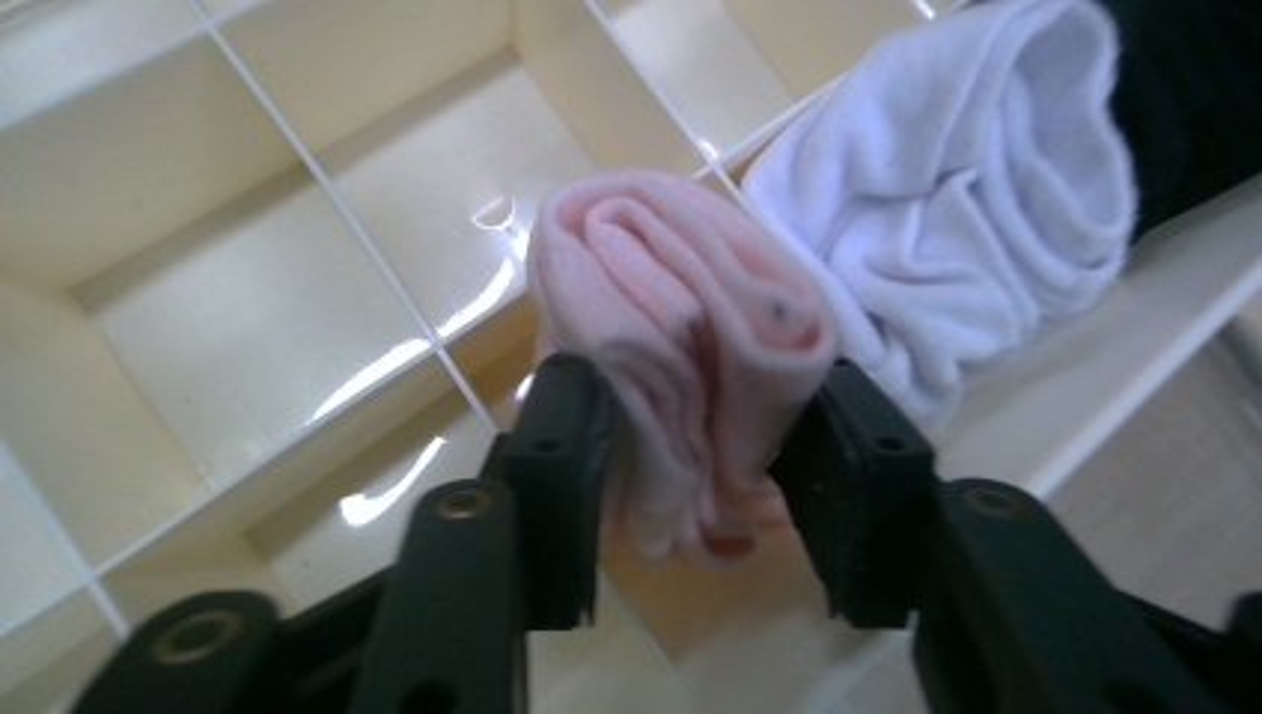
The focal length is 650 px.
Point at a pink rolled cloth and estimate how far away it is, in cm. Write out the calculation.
Position in the image: (692, 343)
Edges: (614, 390), (820, 289)
Size in the image = sqrt((820 - 614)**2 + (390 - 289)**2) = 229 px
Actual size ~ 2.9 cm
Distance = focal length * actual size / size in the image = 650 * 2.9 / 229 = 8.2 cm
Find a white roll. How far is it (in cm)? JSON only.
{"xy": [968, 191], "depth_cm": 11.1}
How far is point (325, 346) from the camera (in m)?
0.14
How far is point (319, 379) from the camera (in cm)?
14.2
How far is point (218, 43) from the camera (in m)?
0.10
